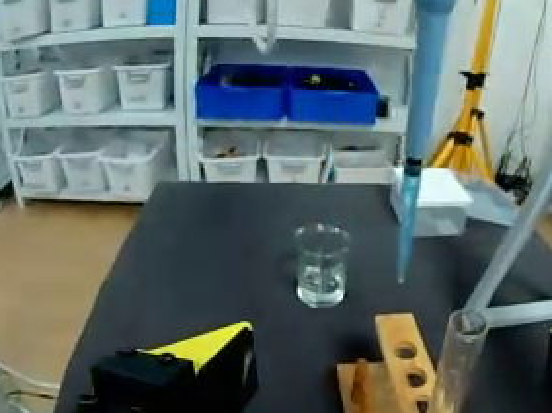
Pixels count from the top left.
From where the picture was taken, the spot at [496, 125] is about 235 centimetres away.
From where the picture was taken, the spot at [476, 225] is about 64 centimetres away.
From where the picture was taken, the spot at [88, 191] is about 212 centimetres away.
